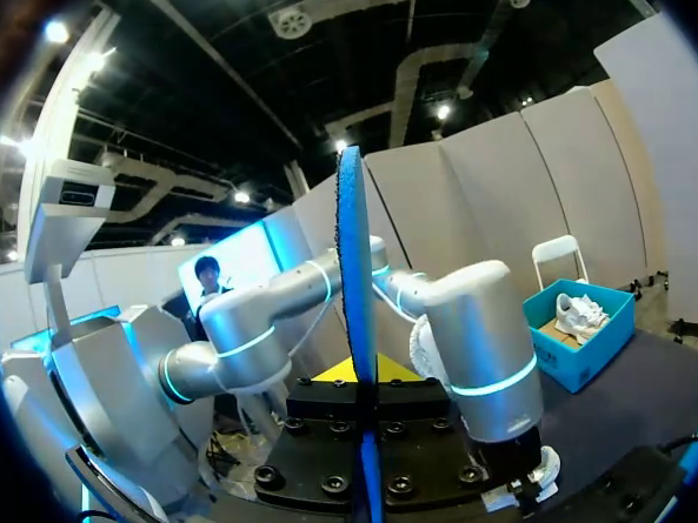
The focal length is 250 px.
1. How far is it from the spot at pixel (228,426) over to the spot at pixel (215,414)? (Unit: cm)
~26.0 centimeters
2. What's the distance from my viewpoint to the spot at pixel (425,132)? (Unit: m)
~4.759 meters
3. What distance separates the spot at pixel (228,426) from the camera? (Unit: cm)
~216.2 centimeters
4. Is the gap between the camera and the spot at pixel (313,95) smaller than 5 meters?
Yes
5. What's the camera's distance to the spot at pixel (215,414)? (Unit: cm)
~228.0 centimeters
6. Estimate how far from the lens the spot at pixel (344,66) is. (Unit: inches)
~122.3 inches
